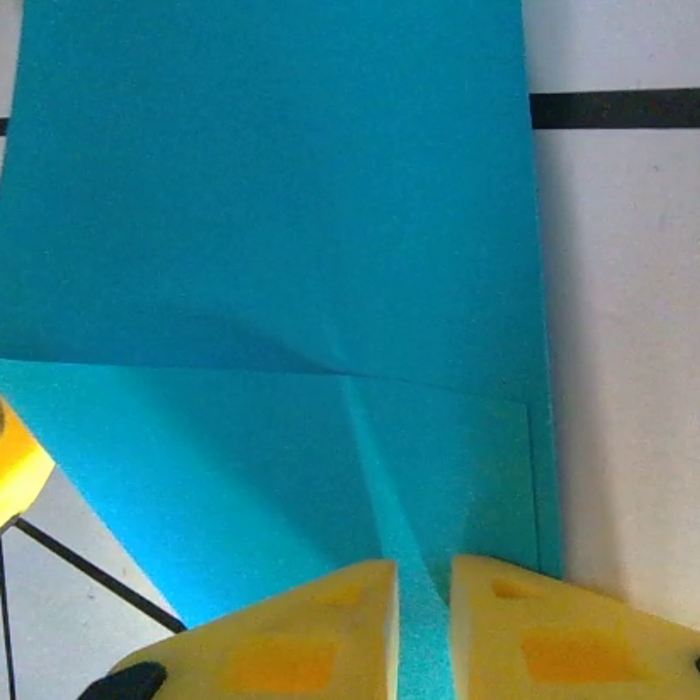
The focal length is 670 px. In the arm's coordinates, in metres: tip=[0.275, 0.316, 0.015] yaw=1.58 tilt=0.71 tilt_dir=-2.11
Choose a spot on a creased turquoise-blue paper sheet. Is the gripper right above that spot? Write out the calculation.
Creased turquoise-blue paper sheet: pixel (269, 160)
Going straight down, the gripper lands at: (425, 593)
Offset right in the picture ≈ -0.020 m
Offset up in the picture ≈ 0.060 m
Picture right, in the arm's axes = (cos(yaw), sin(yaw)) = (cos(1.58), sin(1.58)) = (-0.009, 1.000)
Picture up, in the arm's axes = (-sin(yaw), cos(yaw)) = (-1.000, -0.009)
Move = offset right × picture right + offset up × picture up = -0.020 × (-0.009, 1.000) + 0.060 × (-1.000, -0.009) = (-0.060, -0.021) m
Target = tip + move = (0.275, 0.316) + (-0.060, -0.021) = (0.215, 0.295) m
Length of the move = √((-0.060)² + (-0.021)²) = 0.064 m
Lined up (within 0.02 m)? 0.064 ≥ 0.02, so no
